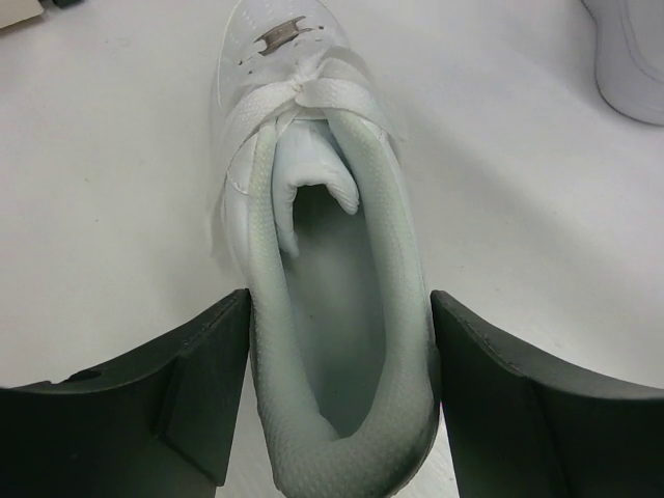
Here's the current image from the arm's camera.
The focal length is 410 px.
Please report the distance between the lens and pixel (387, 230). That's 0.130 m.
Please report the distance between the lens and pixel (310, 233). That's 0.238 m.
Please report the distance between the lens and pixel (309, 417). That's 0.113 m.
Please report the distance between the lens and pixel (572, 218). That's 0.274 m.
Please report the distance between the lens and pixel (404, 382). That's 0.096 m.
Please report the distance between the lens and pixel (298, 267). That's 0.232 m.
